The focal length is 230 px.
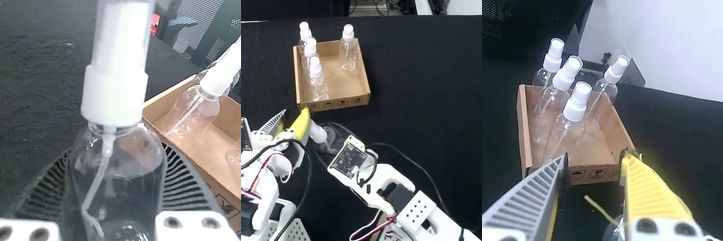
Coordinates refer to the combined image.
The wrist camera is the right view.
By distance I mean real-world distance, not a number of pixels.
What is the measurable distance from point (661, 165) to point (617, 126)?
109 mm

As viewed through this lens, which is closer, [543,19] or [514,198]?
[514,198]

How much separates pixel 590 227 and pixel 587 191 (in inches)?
1.91

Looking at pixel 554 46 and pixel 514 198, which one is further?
pixel 554 46

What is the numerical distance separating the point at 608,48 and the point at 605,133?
163.4cm

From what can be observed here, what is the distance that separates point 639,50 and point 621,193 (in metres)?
1.273

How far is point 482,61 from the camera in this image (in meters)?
0.442

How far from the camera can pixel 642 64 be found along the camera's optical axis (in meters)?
1.442

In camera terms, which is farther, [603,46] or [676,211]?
[603,46]

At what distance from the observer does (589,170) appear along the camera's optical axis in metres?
0.297

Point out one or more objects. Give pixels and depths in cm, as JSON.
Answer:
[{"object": "plain white wall", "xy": [677, 45], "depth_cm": 112.7}]

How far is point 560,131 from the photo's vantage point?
0.896ft

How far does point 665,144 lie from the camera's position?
45.5 cm

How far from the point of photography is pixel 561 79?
27.4cm

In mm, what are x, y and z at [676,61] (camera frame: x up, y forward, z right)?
(285, 1129, 359)

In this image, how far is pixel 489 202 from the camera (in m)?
0.268

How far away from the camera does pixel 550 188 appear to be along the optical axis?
10.1 cm

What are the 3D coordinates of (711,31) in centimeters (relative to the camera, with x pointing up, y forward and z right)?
(35.3, 93.1, 43.4)
